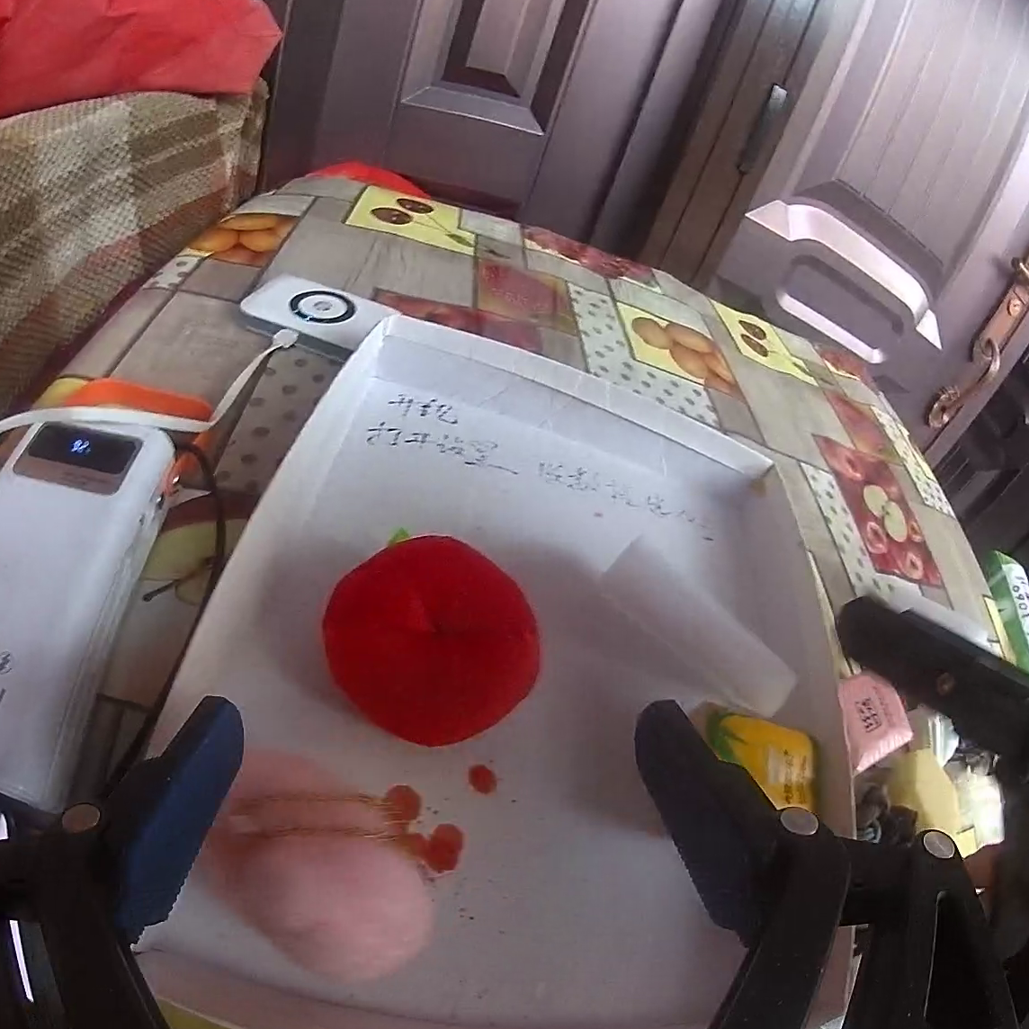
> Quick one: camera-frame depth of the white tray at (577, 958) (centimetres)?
15.2 cm
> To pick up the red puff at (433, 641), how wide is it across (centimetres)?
6.6 cm
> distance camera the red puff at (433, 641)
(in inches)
6.4 in
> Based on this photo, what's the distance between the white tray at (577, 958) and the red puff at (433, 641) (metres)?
0.125 m
